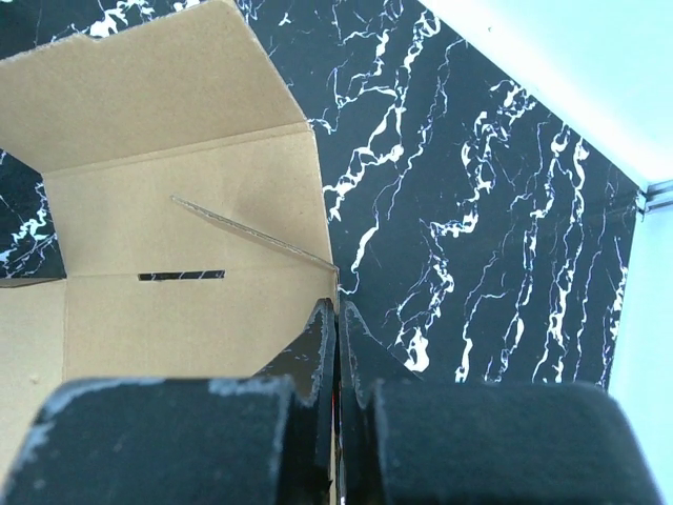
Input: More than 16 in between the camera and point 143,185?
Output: No.
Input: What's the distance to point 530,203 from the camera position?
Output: 47.1 cm.
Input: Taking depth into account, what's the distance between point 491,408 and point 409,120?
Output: 41.8 cm.
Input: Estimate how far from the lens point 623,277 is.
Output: 51.9 cm.
